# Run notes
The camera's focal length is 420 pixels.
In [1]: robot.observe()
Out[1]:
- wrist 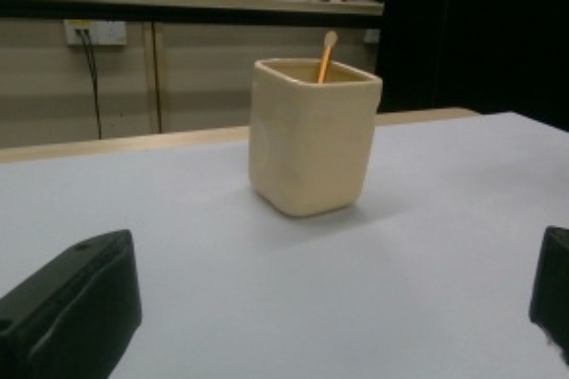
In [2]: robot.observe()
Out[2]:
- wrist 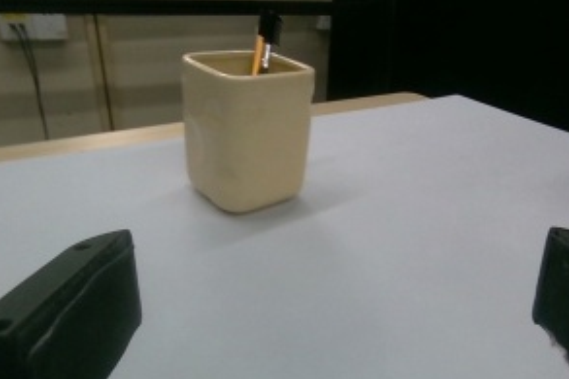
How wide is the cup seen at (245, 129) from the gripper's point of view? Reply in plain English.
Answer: Just about 98 millimetres.
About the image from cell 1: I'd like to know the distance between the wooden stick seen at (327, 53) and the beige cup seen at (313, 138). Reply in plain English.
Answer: Best guess: 102 millimetres.
